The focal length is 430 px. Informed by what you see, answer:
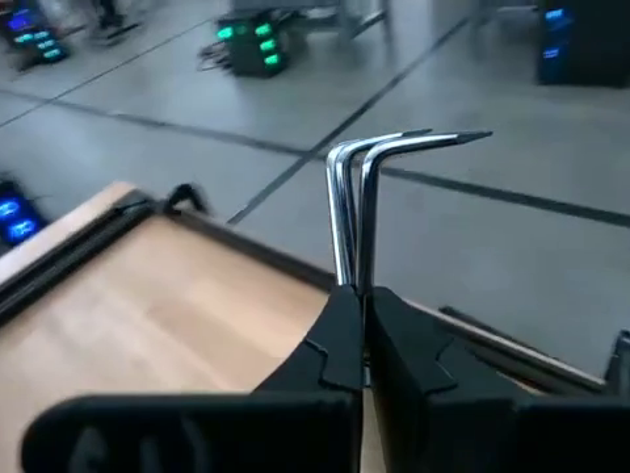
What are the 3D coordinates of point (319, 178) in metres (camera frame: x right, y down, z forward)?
(0.026, -0.311, 2.274)

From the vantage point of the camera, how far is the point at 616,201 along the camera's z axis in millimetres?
1658

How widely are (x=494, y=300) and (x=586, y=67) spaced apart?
1.699 m

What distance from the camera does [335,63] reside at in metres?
3.479

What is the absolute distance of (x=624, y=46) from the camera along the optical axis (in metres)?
2.181

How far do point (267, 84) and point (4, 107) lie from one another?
3.395 metres

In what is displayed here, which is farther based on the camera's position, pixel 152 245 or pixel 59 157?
pixel 59 157

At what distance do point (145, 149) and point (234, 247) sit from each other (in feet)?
9.097

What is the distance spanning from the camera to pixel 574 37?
2277 mm

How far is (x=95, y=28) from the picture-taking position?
5785 millimetres

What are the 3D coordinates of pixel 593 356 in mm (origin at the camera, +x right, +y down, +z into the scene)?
(832, 358, 1239)

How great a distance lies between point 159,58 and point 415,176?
3.935 meters

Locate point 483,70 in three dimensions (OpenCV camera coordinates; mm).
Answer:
(1117, -1098, 2773)

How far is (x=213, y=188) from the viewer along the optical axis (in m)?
2.456

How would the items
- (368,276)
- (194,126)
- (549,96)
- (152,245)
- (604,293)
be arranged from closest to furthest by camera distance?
(368,276), (152,245), (604,293), (549,96), (194,126)

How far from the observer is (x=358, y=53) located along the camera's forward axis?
139.07 inches

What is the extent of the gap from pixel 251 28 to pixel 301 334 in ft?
11.338

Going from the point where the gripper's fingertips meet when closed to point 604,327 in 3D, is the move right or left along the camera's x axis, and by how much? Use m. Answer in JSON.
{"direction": "right", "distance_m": 0.889}

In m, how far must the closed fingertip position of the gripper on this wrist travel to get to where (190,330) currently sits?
0.462

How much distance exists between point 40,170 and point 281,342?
3.515 m

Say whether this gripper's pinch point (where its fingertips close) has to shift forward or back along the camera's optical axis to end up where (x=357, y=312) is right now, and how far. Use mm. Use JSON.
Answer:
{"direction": "back", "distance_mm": 21}

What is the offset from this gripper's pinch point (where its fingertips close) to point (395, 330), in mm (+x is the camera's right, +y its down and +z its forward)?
(2, -1, -30)

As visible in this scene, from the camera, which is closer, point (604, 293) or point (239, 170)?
point (604, 293)

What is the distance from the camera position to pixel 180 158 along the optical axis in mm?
2848

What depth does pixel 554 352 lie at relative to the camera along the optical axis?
1.274 m

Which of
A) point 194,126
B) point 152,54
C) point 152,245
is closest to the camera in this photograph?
point 152,245
